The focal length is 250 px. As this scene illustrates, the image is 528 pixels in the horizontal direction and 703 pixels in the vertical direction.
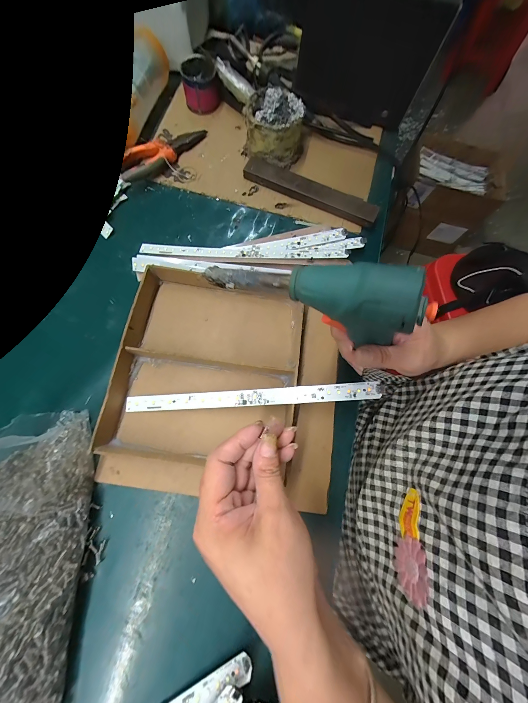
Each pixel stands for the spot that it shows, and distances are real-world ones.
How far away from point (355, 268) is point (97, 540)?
359mm

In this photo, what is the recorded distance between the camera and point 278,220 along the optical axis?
37.5 cm

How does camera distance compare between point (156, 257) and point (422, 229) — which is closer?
point (156, 257)

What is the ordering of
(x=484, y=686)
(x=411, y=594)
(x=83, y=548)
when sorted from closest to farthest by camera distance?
(x=484, y=686) → (x=411, y=594) → (x=83, y=548)

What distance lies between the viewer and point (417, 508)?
0.641ft

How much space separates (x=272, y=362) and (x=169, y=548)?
0.750 ft

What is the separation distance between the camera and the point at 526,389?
170 millimetres

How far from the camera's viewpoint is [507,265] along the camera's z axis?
618 millimetres

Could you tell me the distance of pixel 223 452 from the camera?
0.577 ft

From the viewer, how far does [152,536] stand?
0.264 meters

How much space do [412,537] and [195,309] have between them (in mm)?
317

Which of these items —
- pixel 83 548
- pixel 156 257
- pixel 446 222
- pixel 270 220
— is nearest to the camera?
pixel 83 548

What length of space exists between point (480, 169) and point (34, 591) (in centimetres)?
158.1

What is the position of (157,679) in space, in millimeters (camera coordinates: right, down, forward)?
(-99, 307, 232)

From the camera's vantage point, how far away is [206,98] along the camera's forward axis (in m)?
0.396

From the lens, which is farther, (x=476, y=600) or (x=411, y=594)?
(x=411, y=594)

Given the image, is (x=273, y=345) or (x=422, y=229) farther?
(x=422, y=229)

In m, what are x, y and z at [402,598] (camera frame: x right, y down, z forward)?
(0.102, 0.182, 0.182)

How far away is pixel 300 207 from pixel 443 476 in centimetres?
37.3

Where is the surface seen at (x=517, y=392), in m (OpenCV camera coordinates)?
(0.177, 0.029, 0.173)

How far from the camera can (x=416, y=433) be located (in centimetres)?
21.8

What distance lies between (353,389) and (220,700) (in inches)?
11.19

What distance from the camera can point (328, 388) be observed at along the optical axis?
26.2cm
